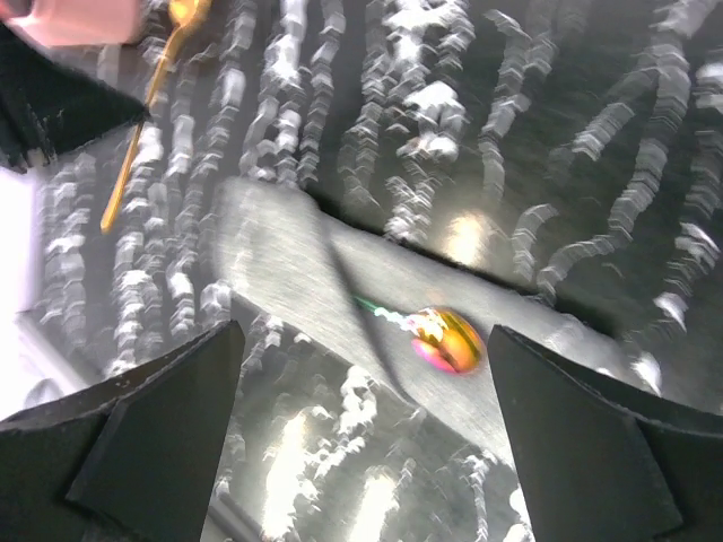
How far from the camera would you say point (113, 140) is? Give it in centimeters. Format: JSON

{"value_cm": 46.3}

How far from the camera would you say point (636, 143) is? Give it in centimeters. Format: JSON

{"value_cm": 21.0}

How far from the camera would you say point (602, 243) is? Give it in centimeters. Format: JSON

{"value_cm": 22.2}

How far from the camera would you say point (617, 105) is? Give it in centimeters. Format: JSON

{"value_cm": 21.2}

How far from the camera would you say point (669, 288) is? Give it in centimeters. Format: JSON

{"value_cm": 20.8}

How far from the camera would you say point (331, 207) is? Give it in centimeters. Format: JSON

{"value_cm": 31.4}

